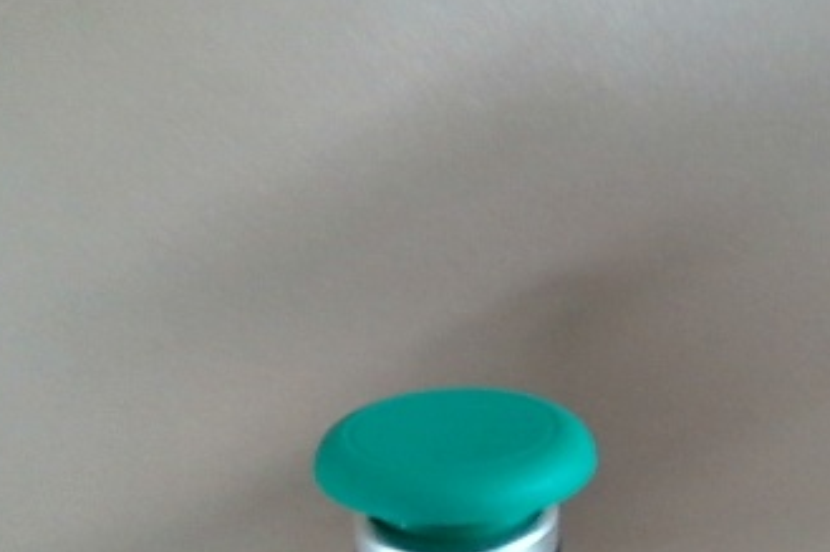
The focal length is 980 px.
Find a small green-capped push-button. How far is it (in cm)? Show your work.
Location: (452, 467)
Opposite edges: (316, 468), (594, 468)
Size in the image = 594 − 316 = 278 px
Real size ≈ 3.8 cm
Distance = focal length × real size / size in the image = 980 × 3.8 / 278 = 13.4 cm
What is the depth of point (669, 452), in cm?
28.6
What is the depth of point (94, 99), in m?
0.26
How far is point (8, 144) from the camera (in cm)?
26.4
